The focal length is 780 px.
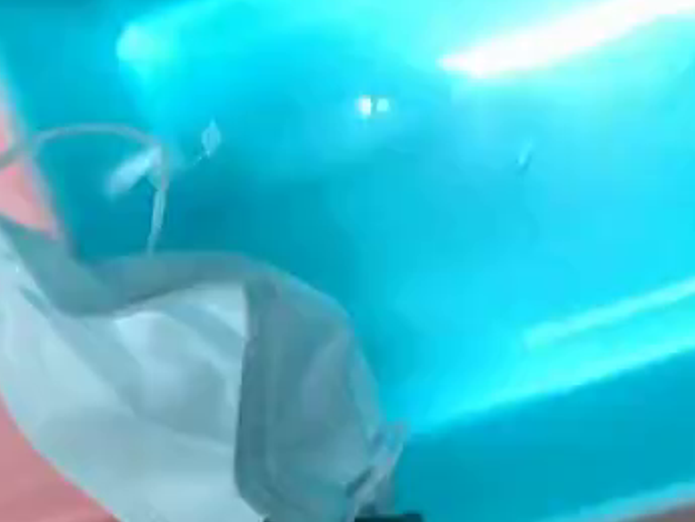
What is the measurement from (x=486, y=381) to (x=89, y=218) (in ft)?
0.62

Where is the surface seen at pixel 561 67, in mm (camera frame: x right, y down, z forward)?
(89, -80, 326)

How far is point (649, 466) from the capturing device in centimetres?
27.3

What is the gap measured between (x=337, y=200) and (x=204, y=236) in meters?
0.06

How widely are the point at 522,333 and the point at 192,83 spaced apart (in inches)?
7.28

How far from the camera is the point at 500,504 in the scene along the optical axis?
28.3cm

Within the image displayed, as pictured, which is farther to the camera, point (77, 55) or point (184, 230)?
point (184, 230)

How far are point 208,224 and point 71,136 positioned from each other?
0.08m

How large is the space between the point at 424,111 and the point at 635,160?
94 millimetres

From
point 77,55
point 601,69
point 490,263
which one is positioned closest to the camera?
point 77,55

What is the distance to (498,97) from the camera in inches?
13.08

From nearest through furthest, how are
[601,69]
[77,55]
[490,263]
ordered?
[77,55], [601,69], [490,263]

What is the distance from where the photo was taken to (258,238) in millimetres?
353

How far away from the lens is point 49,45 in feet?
0.93

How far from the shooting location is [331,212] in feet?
1.15

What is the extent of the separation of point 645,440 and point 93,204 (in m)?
0.23

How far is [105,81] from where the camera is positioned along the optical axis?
32.0 cm

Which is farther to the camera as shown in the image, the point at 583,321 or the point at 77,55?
the point at 583,321

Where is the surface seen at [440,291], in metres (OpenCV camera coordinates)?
(0.043, 0.014, 0.355)

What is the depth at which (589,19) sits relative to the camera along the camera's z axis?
0.32 metres

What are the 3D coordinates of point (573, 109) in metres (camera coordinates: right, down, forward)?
(0.096, -0.064, 0.331)

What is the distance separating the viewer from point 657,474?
266mm
